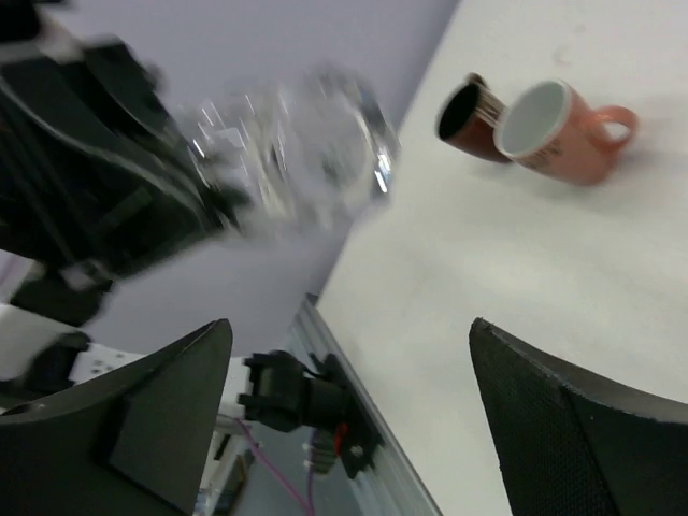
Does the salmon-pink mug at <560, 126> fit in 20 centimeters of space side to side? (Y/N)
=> Y.
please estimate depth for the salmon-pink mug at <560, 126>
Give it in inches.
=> The depth is 12.2 inches.
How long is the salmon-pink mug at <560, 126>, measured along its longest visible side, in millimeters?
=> Maybe 96 millimeters.
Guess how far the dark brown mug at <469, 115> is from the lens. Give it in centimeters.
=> About 44.5 centimeters.
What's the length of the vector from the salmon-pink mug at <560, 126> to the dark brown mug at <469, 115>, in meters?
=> Estimated: 0.148 meters.
